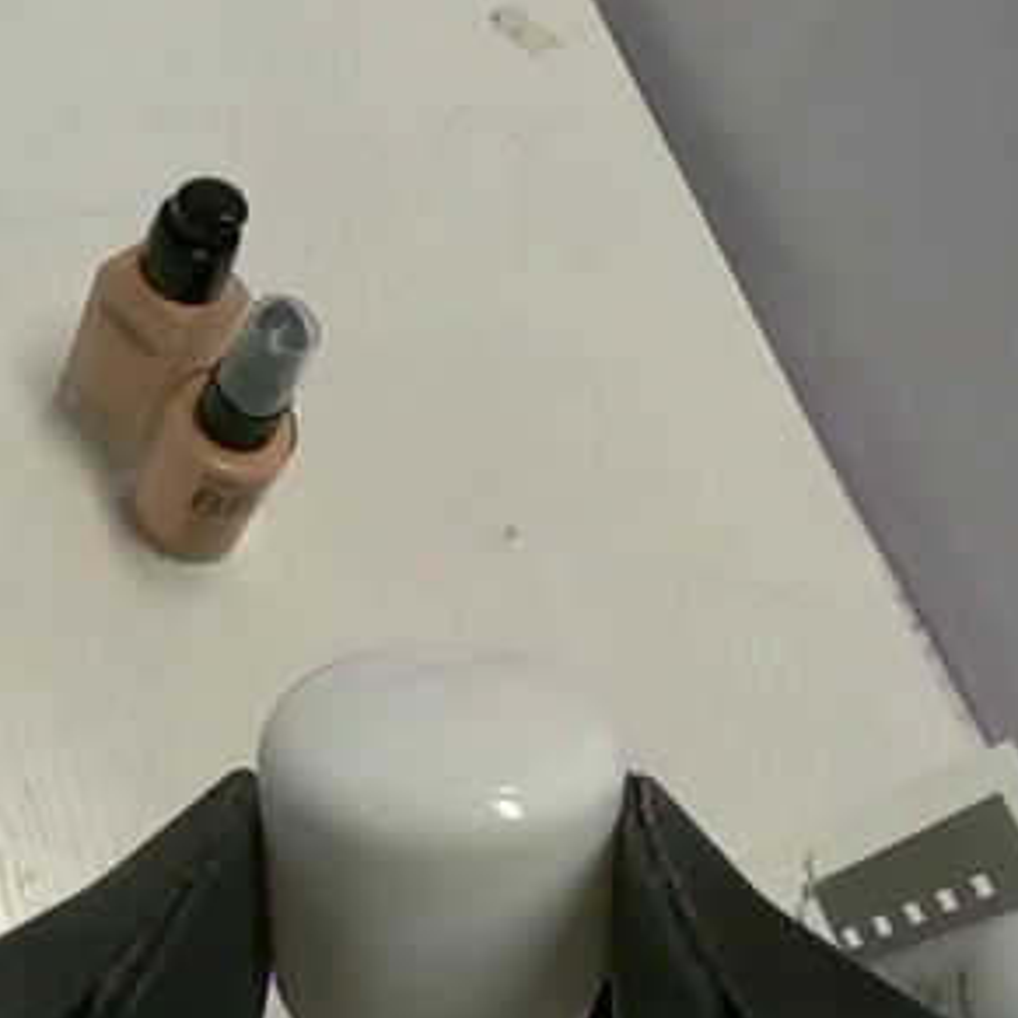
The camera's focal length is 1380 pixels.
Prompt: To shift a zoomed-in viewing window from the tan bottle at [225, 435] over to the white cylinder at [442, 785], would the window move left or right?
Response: Right.

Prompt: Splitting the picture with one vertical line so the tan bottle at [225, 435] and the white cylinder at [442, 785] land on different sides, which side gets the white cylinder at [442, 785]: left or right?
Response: Right.

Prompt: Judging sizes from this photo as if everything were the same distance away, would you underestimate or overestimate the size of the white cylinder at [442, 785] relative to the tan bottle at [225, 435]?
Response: Overestimate.

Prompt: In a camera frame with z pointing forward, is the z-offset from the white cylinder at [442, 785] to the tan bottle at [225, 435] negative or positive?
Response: Positive.

